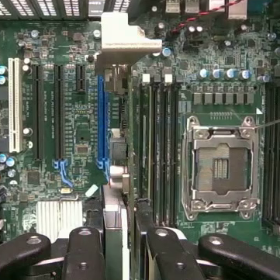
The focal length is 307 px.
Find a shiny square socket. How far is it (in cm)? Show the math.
Position in the image: (220, 164)
Opposite edges: (219, 126), (219, 211)
Apparent span = 211 - 126 = 85 px
Actual span ≈ 8.3 cm
Distance = focal length * actual span / apparent span = 307 * 8.3 / 85 = 30.0 cm
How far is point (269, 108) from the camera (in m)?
0.295
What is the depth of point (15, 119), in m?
0.278
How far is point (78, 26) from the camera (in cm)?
28.9
